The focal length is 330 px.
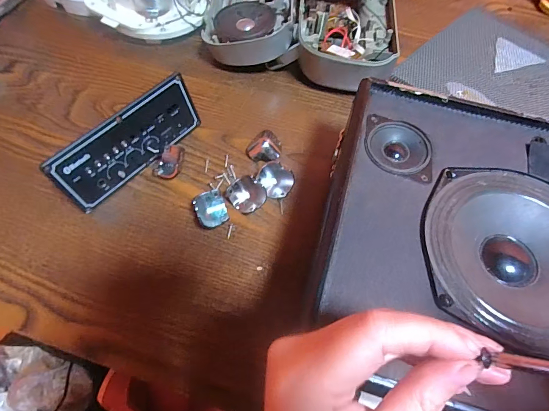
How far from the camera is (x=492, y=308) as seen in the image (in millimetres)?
203

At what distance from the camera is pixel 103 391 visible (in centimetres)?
37.9

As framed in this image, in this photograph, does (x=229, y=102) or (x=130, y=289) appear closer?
(x=130, y=289)

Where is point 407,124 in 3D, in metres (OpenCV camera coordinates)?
(0.108, -0.066, 0.269)

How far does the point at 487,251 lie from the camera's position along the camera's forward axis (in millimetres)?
238

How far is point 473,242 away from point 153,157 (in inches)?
11.61

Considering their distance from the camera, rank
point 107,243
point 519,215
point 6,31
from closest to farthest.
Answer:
point 519,215
point 107,243
point 6,31

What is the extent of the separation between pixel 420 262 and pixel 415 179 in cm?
6.5

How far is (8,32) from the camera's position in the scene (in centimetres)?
41.9

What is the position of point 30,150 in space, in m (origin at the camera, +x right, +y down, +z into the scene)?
(-0.252, -0.057, 0.342)

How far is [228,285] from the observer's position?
0.956ft

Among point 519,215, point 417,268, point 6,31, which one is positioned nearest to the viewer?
point 417,268

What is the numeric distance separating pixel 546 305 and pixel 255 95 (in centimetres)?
33.5

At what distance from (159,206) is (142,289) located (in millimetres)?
81

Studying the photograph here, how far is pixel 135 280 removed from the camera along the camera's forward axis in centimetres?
28.8

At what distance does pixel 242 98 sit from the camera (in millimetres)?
396

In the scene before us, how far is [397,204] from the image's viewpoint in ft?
0.77

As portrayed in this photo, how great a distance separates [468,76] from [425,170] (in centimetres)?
26.3

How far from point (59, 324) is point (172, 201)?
0.14m

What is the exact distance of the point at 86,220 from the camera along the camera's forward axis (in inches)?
12.33

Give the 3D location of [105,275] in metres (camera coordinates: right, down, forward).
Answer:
(-0.147, 0.061, 0.289)

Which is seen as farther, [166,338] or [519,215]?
[166,338]

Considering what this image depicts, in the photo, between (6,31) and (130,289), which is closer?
(130,289)
